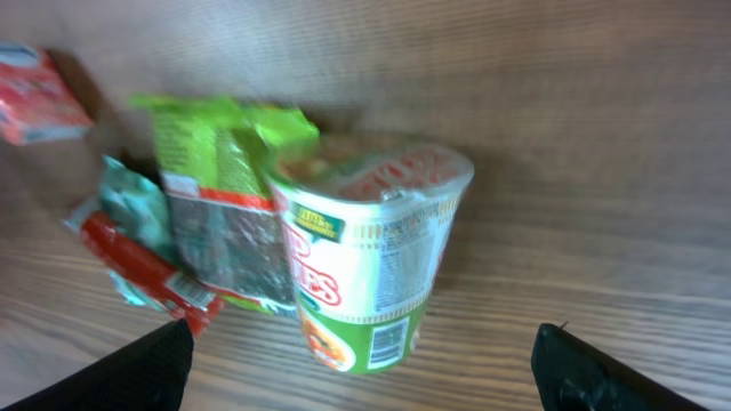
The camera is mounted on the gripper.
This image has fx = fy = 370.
Q: How far does the TCP still need to travel forward to reach the level of the pink carton at pixel (43,115)?
A: 0.199 m
Q: camera view, up or down, to get the fingers pointed at the pink carton at pixel (43,115)
A: Up
Q: How far is the barcode at pixel (390,335) laterally from where the fingertips are?
A: 0.013 m to the right
Q: how far ahead along the gripper direction is the barcode at pixel (390,335)
A: 0.065 m
Q: Operator question: is the pink carton at pixel (43,115) on the right of the gripper? (yes/no)
A: No
